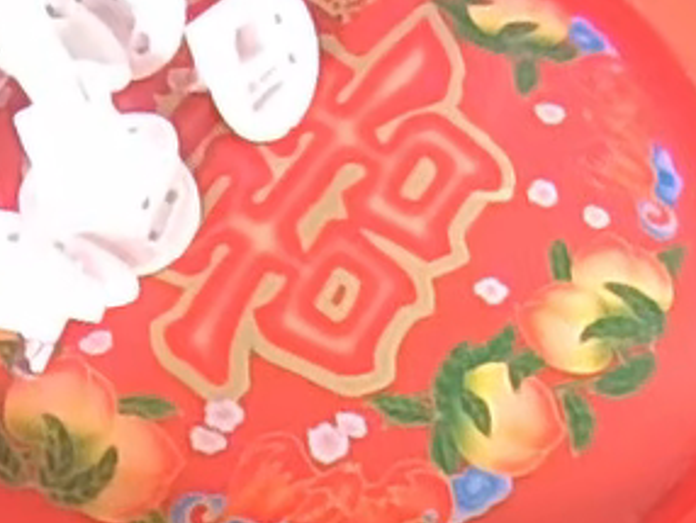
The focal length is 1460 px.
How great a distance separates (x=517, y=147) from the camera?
0.320m

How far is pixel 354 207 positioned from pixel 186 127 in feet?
0.133

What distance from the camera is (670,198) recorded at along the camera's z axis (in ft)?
1.047

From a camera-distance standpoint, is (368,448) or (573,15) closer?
(368,448)

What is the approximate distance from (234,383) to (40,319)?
39 mm

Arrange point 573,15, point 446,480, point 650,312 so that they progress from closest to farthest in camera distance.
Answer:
point 446,480, point 650,312, point 573,15

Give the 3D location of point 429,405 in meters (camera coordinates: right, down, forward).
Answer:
(0.015, 0.027, 0.282)

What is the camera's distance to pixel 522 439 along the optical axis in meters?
0.281

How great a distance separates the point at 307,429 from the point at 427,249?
49 millimetres

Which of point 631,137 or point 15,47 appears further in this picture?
point 631,137

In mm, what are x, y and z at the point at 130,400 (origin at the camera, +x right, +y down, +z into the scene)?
(-41, 26, 273)

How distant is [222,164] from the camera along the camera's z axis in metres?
0.306

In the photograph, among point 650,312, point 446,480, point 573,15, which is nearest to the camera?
point 446,480

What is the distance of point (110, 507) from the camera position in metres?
0.261

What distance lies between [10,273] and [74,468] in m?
0.039

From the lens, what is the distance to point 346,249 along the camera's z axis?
0.981 feet

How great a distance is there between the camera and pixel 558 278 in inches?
11.93

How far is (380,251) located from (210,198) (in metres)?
0.037

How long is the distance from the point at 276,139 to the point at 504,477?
0.087 m

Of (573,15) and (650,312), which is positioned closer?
(650,312)

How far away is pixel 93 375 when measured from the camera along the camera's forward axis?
0.902 feet

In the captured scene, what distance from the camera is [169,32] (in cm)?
30.6

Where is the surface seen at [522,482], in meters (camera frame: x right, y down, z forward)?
(0.032, 0.041, 0.275)
